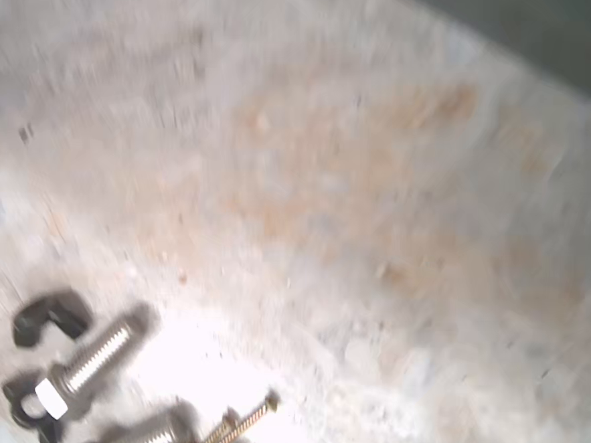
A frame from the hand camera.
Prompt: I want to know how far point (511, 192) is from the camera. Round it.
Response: 18 centimeters

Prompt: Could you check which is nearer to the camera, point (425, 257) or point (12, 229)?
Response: point (425, 257)

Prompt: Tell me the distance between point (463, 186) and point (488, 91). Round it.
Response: 3 centimeters

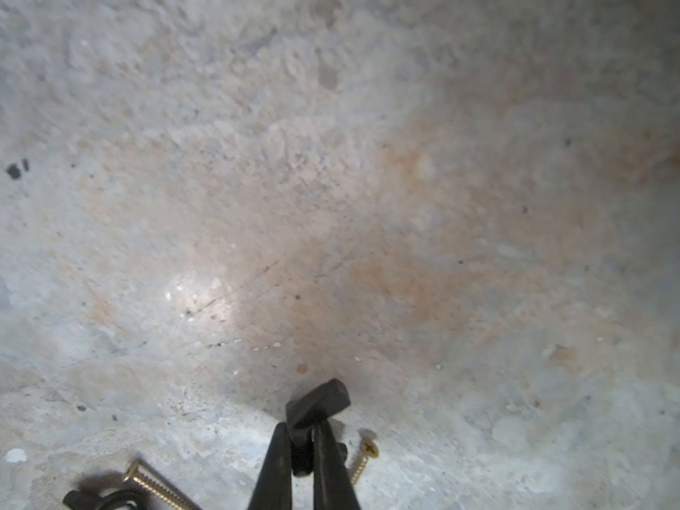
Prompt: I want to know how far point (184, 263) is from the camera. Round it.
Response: 8 centimeters

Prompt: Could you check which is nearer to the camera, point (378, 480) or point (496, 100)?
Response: point (496, 100)

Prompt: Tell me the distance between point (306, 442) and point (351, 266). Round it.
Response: 6 centimeters

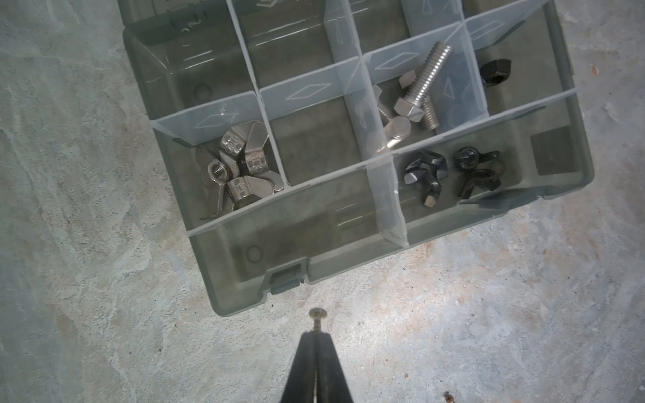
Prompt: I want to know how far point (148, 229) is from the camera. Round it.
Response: 20 centimeters

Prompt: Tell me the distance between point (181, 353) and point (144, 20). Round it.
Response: 25 centimeters

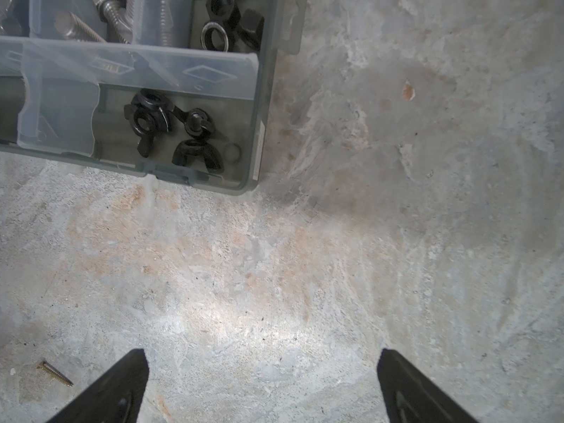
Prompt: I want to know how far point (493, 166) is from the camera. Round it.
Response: 17 centimeters

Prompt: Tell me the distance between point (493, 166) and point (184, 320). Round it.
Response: 25 centimeters

